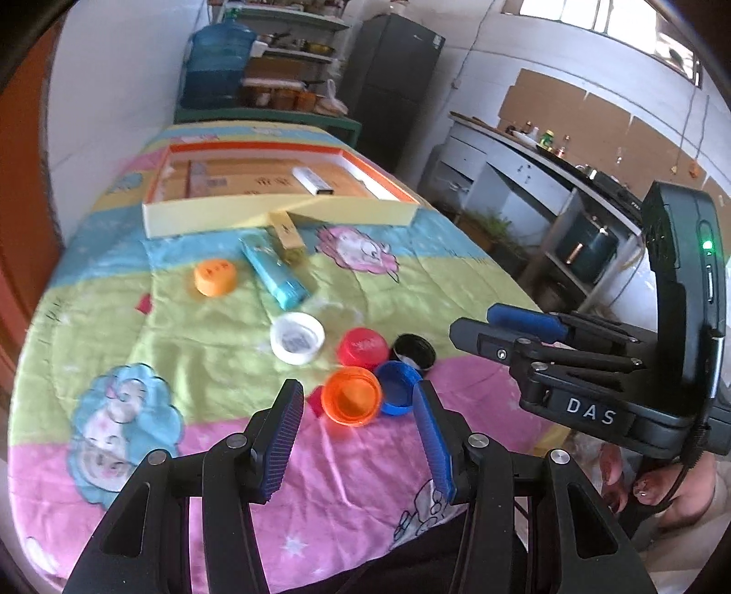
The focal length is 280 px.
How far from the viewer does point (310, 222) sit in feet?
0.89

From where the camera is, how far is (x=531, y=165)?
97.8 cm

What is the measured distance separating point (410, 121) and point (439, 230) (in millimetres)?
2270

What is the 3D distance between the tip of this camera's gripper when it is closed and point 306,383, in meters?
0.04

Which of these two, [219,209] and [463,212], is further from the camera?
[463,212]

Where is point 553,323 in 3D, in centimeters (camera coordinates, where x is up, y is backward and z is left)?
(-0.6, -15.1, -12.4)

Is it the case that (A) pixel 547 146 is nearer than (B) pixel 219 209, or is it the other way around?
(B) pixel 219 209

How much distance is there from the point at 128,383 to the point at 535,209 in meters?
1.71

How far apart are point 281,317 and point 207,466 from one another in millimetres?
109

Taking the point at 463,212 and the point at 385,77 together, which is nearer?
the point at 463,212

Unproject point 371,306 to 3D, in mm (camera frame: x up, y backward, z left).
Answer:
(5, -210, -9)

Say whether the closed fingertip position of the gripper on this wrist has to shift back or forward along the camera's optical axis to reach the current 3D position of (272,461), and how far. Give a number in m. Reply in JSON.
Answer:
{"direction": "back", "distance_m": 0.057}

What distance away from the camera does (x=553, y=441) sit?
15.7 centimetres

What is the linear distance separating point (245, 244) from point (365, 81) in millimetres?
2178

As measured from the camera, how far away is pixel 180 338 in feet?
0.47

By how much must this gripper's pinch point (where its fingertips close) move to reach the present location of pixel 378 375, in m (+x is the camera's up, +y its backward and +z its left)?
(0.000, -0.026, -0.010)

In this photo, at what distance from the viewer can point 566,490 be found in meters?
0.05

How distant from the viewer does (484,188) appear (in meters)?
1.34

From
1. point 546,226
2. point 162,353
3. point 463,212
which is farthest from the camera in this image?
point 463,212

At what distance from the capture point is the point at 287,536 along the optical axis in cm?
8.8

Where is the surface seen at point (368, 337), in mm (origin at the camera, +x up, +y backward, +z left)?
(-15, -172, -5)

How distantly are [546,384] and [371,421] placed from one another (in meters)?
0.09

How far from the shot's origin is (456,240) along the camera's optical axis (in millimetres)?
361

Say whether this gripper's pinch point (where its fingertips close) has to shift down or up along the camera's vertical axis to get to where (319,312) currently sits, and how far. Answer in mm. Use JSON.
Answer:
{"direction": "up", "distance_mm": 35}

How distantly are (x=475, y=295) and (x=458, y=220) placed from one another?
4.393 ft

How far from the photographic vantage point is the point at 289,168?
0.38 m

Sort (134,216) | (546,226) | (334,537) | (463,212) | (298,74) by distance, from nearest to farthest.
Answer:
1. (334,537)
2. (134,216)
3. (298,74)
4. (546,226)
5. (463,212)
